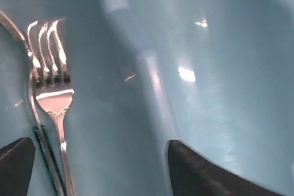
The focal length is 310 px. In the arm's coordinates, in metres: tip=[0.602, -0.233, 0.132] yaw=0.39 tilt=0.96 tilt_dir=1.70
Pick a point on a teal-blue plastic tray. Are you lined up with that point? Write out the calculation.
Teal-blue plastic tray: pixel (158, 86)
Where the gripper would land if lowered straight down: (67, 136)
Offset right in the picture ~ 0.038 m
Offset up in the picture ~ 0.032 m
Picture right, in the arm's axes = (cos(yaw), sin(yaw)) = (cos(0.39), sin(0.39)) = (0.925, 0.380)
Picture up, in the arm's axes = (-sin(yaw), cos(yaw)) = (-0.380, 0.925)
Move = offset right * picture right + offset up * picture up = 0.038 * (0.925, 0.380) + 0.032 * (-0.380, 0.925) = (0.023, 0.044) m
Target = tip + move = (0.602, -0.233) + (0.023, 0.044) = (0.625, -0.189) m
Distance to move = sqrt(0.023**2 + 0.044**2) = 0.050 m
Lined up (within 0.02 m)? 0.050 >= 0.02, so no
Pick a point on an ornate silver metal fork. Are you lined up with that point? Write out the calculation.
Ornate silver metal fork: pixel (58, 101)
Where the gripper would land if lowered straight down: (67, 136)
Offset right in the picture ~ -0.007 m
Offset up in the picture ~ 0.025 m
Picture right, in the arm's axes = (cos(yaw), sin(yaw)) = (cos(0.39), sin(0.39)) = (0.925, 0.380)
Picture up, in the arm's axes = (-sin(yaw), cos(yaw)) = (-0.380, 0.925)
Move = offset right * picture right + offset up * picture up = -0.007 * (0.925, 0.380) + 0.025 * (-0.380, 0.925) = (-0.016, 0.020) m
Target = tip + move = (0.602, -0.233) + (-0.016, 0.020) = (0.586, -0.213) m
Distance to move = sqrt((-0.016)**2 + 0.020**2) = 0.026 m
Lined up (within 0.02 m)? 0.026 >= 0.02, so no
